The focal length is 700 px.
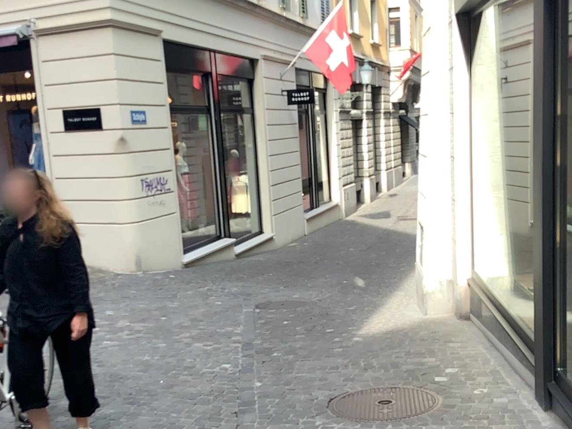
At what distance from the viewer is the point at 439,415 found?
165 inches

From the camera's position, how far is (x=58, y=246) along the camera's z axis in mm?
3868

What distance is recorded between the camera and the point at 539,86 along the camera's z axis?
3.95 m

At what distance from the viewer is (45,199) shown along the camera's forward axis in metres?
3.89

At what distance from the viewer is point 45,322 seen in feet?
12.7

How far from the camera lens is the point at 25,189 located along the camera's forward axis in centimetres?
389

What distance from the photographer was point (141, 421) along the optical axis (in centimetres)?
446

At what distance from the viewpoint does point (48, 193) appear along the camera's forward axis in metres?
3.93
